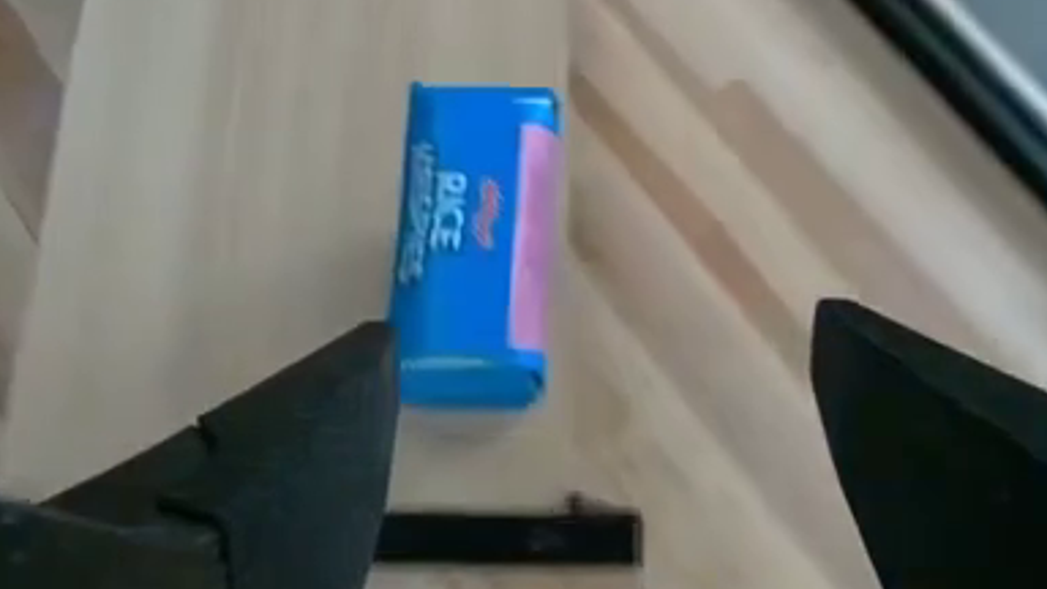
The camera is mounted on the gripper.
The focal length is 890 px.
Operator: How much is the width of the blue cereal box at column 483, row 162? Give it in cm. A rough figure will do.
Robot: 3 cm
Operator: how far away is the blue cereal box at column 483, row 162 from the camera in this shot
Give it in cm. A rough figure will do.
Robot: 20 cm
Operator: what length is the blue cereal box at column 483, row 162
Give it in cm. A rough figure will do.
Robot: 7 cm
